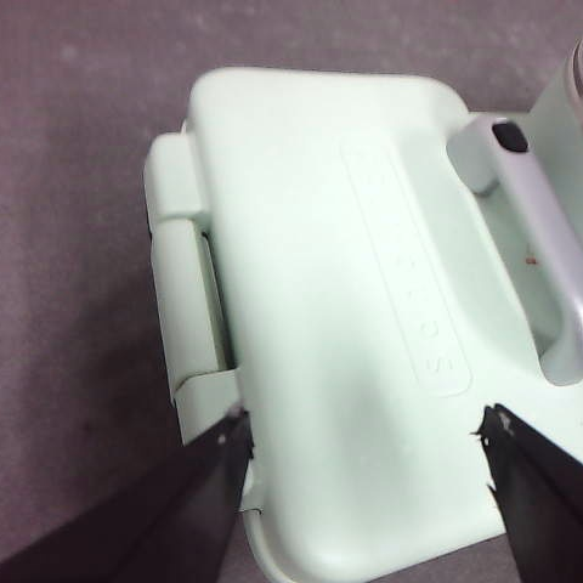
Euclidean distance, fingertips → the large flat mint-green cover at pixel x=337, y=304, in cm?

11 centimeters.

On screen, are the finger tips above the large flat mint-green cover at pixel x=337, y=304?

No.

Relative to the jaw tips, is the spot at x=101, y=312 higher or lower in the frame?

Higher.

